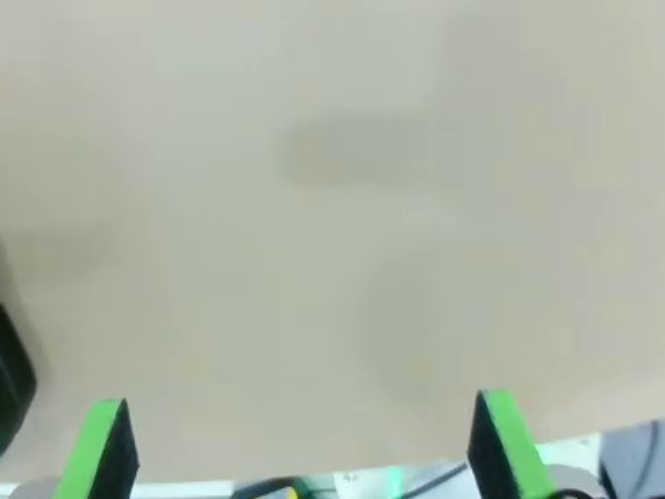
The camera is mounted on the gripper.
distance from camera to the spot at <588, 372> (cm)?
The depth is 34.1 centimeters.
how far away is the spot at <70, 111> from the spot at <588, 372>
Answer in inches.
It comes to 12.3 inches.
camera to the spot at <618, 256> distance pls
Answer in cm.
I'd say 30.9 centimeters.
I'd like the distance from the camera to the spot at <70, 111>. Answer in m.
0.287 meters from the camera.
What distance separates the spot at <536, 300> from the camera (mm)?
Roughly 321 millimeters from the viewpoint.
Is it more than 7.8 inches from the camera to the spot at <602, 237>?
yes
